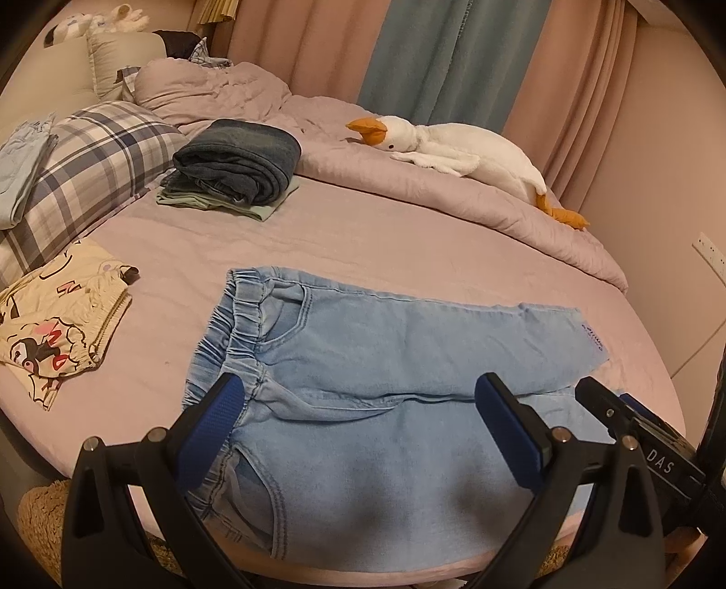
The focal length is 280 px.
From this vantage point, how far off is pixel (524, 416)?
=> 7.8 cm
Compare pixel (583, 424) with pixel (432, 203): which one is closer to the camera?
=> Pixel (583, 424)
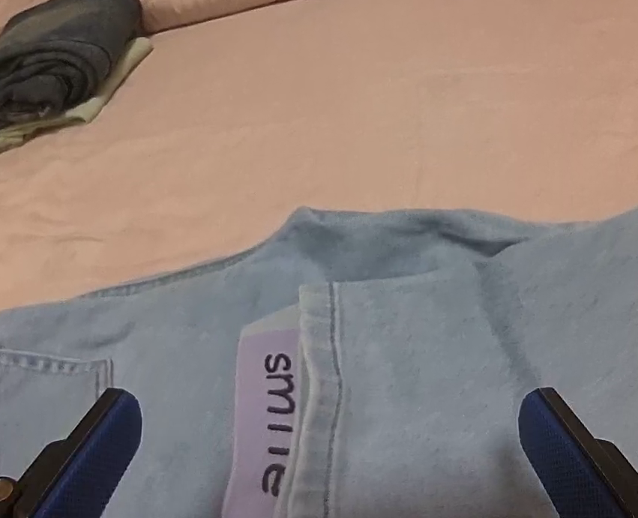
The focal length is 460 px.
From this vantage point, how far off is pixel (431, 379)?
=> 17.9 cm
Compare pixel (245, 343) with pixel (90, 76): which one is closer to the camera?
=> Pixel (245, 343)
